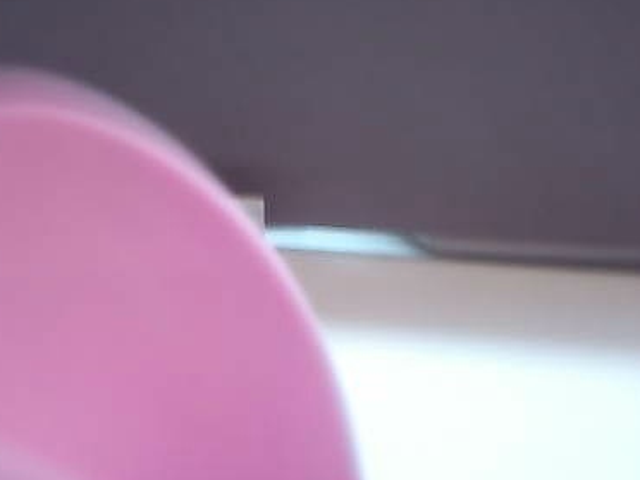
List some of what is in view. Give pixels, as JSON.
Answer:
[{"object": "pink handle", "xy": [35, 387]}]

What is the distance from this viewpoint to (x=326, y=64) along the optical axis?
49.9 centimetres

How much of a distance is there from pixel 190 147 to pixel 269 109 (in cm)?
6.4

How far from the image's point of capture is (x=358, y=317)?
18.81 inches

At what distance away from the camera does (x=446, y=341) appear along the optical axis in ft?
1.48

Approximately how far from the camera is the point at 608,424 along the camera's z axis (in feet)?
1.25

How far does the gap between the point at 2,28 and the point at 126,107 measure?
0.10 m

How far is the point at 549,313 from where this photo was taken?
0.48 metres

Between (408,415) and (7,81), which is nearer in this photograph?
(408,415)

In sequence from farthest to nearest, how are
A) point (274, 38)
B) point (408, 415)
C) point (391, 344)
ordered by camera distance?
point (274, 38), point (391, 344), point (408, 415)

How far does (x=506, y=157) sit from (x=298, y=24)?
0.16 m

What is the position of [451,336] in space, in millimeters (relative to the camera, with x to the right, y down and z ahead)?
(76, 56, 458)

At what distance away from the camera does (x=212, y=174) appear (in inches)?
21.49

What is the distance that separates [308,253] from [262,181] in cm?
6.4

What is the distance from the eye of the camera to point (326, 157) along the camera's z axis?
1.728 ft

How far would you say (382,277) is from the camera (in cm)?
52.8

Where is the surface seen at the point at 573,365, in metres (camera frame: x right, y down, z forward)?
(0.137, 0.068, 0.429)
